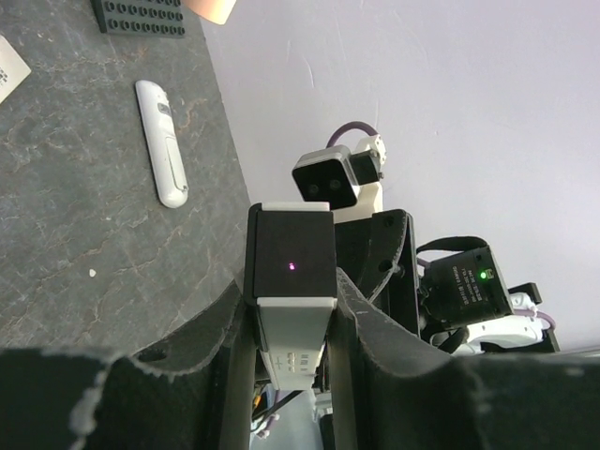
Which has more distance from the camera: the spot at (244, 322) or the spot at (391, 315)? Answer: spot at (391, 315)
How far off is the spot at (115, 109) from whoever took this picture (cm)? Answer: 40.0
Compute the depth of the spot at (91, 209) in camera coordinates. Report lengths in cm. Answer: 33.1
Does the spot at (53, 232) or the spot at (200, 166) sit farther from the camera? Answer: spot at (200, 166)
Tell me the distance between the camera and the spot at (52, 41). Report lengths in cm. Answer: 33.1
